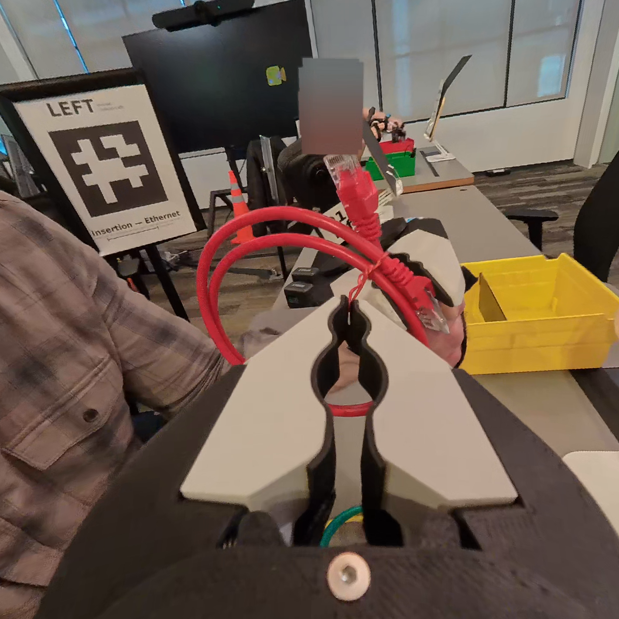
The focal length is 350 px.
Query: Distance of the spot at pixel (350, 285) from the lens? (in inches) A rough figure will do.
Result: 8 inches.
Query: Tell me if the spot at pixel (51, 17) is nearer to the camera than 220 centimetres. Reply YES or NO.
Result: NO.
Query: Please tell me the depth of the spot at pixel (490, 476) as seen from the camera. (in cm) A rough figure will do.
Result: 6 centimetres.
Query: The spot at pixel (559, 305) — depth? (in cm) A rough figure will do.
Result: 59 centimetres.
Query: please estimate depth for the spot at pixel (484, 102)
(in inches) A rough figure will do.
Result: 173 inches.
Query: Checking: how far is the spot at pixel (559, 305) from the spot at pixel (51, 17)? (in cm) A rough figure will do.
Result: 632 centimetres.
